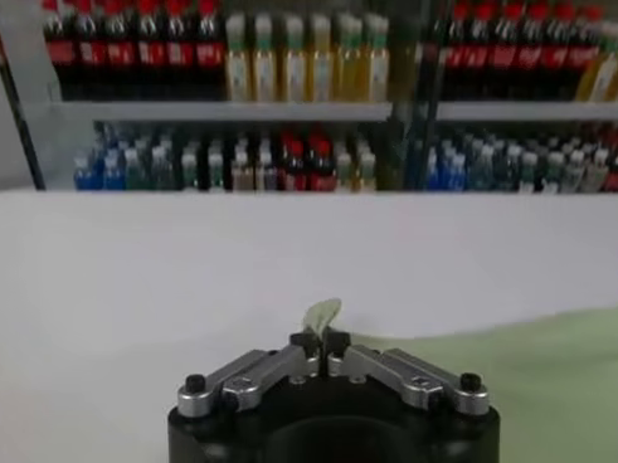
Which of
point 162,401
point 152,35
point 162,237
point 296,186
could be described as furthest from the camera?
point 296,186

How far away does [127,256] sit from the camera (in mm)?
337

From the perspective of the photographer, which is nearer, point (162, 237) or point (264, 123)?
point (162, 237)

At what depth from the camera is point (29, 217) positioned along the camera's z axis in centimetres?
38.3

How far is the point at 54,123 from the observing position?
1.07 m

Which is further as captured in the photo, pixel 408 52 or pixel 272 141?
pixel 272 141

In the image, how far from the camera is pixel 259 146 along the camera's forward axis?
1.24 meters

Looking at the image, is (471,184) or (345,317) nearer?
(345,317)

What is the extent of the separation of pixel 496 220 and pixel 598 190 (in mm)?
1104

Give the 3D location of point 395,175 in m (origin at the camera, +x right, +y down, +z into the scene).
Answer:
(0.235, -0.152, 1.144)

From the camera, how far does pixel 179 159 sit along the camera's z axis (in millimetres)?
1178

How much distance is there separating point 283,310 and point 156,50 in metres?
0.94

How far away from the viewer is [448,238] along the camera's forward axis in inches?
14.98

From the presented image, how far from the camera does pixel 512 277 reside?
1.098ft

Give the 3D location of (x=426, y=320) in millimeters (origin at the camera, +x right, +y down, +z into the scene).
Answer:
(81, 61, 289)

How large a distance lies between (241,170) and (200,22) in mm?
379

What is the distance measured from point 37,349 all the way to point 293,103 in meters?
0.92

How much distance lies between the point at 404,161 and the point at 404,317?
34.15 inches

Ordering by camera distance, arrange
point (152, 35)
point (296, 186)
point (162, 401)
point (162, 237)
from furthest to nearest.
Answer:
point (296, 186) > point (152, 35) > point (162, 237) > point (162, 401)

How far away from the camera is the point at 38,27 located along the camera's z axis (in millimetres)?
990

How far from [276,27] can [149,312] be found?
3.172ft

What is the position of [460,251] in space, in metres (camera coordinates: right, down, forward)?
(0.131, 0.017, 0.365)

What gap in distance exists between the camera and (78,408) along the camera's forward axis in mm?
217
